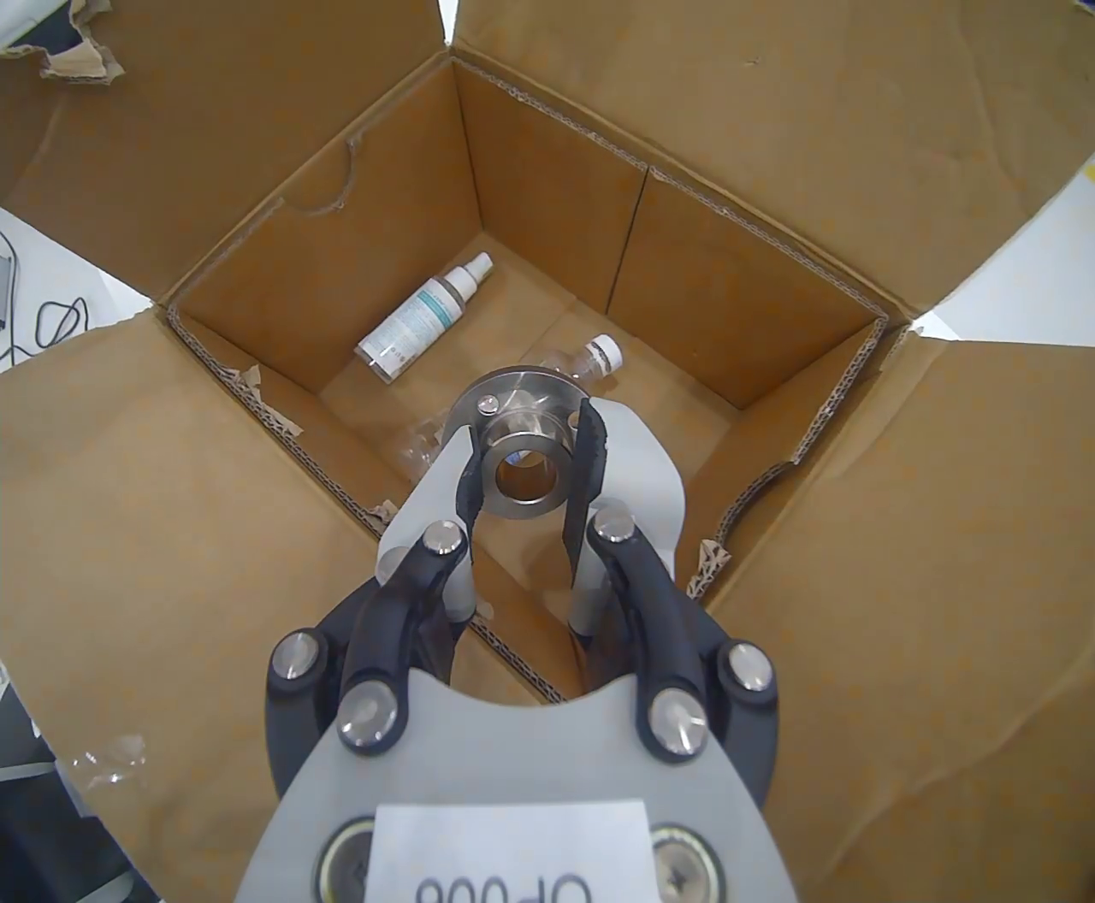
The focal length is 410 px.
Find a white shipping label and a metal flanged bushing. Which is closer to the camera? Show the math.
White shipping label: at (568, 851), depth ≈ 4.4 cm
Metal flanged bushing: at (526, 437), depth ≈ 12.0 cm
Compare the depths: 4.4 < 12.0
Closer to the camera: white shipping label
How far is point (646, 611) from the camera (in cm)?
7.0
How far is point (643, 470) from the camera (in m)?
0.10
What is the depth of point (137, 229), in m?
0.18
